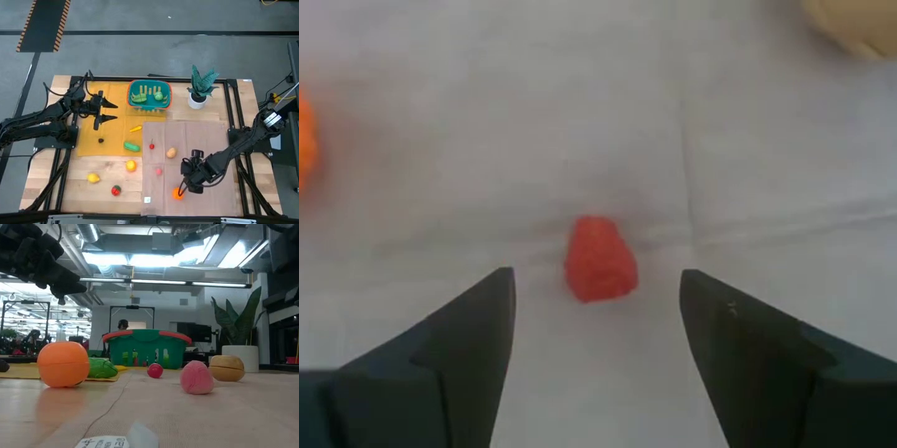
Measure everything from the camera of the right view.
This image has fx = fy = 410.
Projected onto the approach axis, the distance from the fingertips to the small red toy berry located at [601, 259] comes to 0.6 inches.
